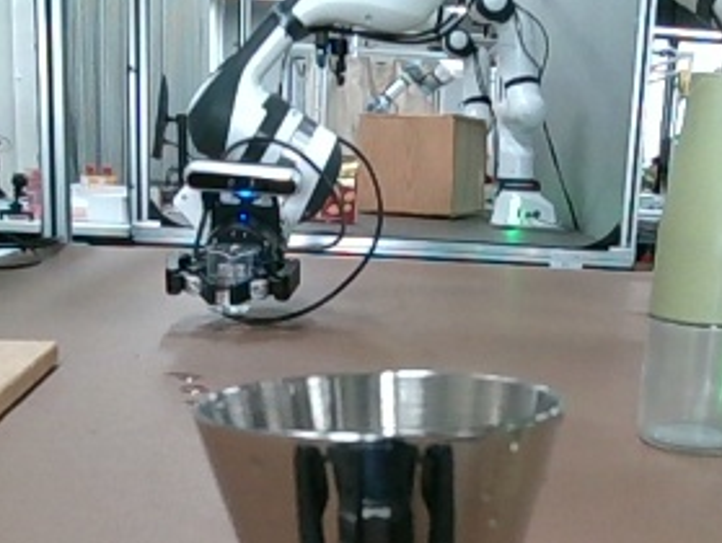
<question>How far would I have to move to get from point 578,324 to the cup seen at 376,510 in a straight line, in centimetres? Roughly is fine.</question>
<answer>109cm</answer>
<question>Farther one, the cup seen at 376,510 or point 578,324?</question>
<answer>point 578,324</answer>
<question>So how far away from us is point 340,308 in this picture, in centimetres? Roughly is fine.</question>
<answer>120cm</answer>
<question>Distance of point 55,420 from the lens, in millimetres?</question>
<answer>645mm</answer>
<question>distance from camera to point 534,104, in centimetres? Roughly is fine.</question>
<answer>311cm</answer>
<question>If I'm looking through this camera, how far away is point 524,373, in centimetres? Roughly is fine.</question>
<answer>84cm</answer>
